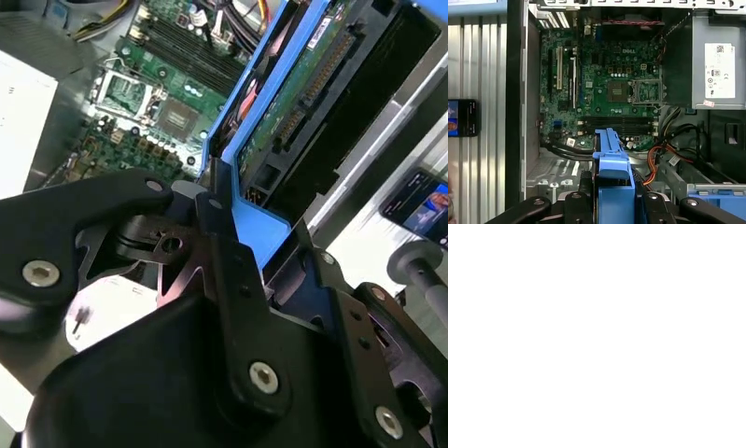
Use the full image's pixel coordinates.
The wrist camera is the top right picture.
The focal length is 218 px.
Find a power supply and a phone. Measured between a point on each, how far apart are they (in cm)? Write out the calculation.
Power supply: pixel (720, 70), depth: about 30.6 cm
Phone: pixel (449, 118), depth: about 45.3 cm
Difference across the image: about 49.4 cm
Depth difference = 45.3 - 30.6 = 14.7 cm
Straight-line distance = sqrt(difference across the image^2 + depth difference^2) = sqrt(49.4^2 + 14.7^2) = 51.5 cm
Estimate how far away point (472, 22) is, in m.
0.466
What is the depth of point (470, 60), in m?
0.466
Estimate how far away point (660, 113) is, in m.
0.456
